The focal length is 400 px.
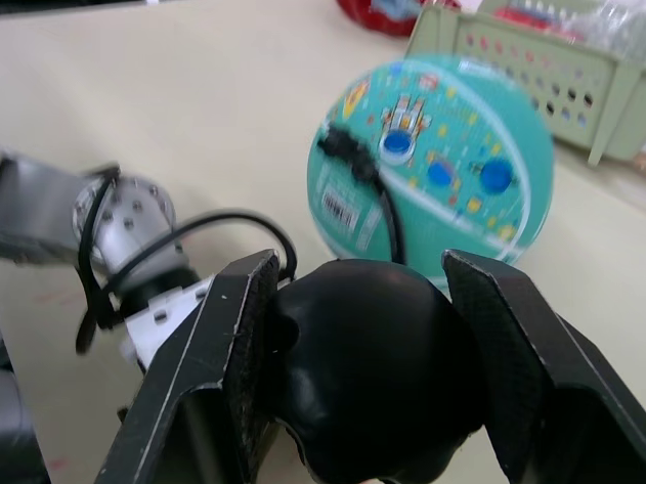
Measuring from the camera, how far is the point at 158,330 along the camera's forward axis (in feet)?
0.639

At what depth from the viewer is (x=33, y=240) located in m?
0.236

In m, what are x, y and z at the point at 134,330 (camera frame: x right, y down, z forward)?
(-0.094, 0.044, 0.198)

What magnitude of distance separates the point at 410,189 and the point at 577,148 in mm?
381

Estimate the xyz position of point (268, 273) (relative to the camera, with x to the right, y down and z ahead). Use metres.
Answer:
(-0.012, 0.007, 0.090)

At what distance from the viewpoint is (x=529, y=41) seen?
1.516 ft

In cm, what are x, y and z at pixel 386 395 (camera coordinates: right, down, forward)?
(1.1, 2.6, 6.9)

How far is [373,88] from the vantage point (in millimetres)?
264

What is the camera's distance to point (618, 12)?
462mm

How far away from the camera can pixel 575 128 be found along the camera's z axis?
47.8 cm

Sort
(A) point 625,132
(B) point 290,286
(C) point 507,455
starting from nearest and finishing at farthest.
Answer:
(C) point 507,455, (B) point 290,286, (A) point 625,132

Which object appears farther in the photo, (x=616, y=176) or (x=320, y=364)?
(x=616, y=176)

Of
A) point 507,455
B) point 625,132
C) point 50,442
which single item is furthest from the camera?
point 625,132

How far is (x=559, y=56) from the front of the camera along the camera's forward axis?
1.485 feet

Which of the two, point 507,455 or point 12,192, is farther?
point 12,192

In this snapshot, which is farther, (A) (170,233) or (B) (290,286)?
(A) (170,233)

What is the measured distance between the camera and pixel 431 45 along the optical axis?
52.5 centimetres

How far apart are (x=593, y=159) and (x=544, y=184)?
29.0 cm

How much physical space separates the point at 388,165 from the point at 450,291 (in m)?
0.165

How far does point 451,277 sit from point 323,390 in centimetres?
4.1

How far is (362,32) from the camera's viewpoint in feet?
2.244

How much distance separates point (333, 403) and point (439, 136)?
207mm

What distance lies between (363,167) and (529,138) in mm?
105
